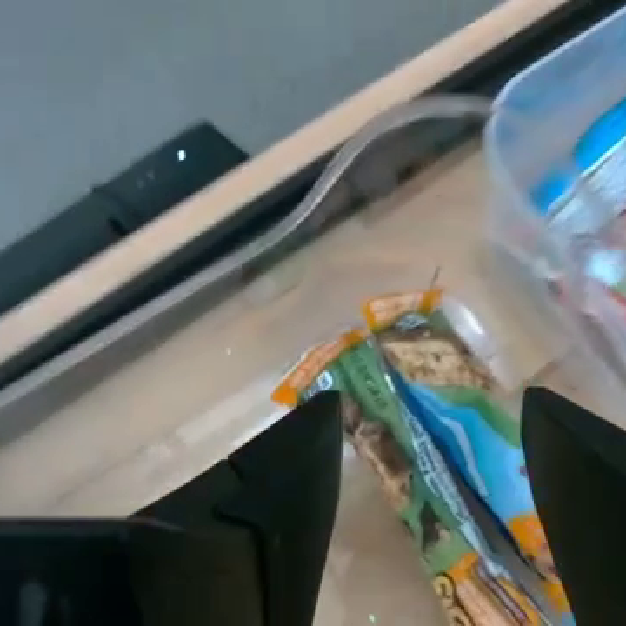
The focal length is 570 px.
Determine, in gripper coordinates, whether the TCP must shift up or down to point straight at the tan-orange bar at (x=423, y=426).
down

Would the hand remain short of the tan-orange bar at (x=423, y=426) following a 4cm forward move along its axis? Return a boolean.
true

